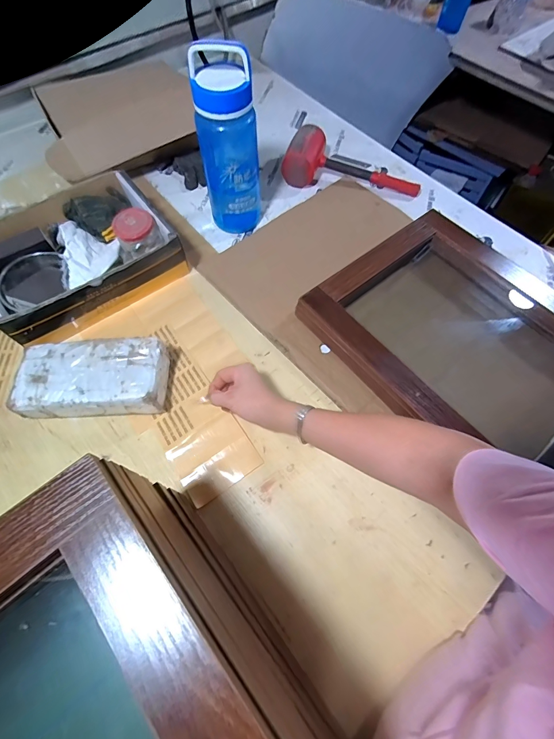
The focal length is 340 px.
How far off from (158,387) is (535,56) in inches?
58.47

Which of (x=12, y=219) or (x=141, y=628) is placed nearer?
(x=141, y=628)

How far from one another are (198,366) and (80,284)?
0.223 metres

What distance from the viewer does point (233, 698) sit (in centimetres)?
19.3

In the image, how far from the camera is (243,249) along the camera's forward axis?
0.711 m

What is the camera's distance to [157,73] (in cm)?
83.5

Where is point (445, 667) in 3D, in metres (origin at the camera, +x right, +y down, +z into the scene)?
(0.172, 0.306, 0.348)

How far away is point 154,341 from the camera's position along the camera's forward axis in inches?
20.15

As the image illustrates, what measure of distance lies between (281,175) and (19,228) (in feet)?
1.799

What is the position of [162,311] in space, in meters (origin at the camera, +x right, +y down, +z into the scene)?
(-0.207, -0.105, 0.614)

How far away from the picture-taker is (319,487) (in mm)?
474

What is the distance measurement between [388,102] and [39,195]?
1.205 meters

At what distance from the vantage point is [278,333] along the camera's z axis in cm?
60.9

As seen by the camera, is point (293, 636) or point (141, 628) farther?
point (293, 636)

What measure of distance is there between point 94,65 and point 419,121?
1183 millimetres

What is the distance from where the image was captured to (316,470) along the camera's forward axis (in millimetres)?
486

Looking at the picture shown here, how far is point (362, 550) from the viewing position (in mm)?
432

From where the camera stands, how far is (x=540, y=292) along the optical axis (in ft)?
1.858

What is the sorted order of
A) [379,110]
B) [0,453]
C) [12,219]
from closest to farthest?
[0,453] < [12,219] < [379,110]

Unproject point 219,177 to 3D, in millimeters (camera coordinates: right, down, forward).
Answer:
(-105, -351, 622)

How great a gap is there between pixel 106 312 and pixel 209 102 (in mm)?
384

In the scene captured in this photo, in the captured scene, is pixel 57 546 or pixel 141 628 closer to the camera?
pixel 141 628

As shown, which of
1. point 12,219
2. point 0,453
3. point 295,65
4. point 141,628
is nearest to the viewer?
point 141,628
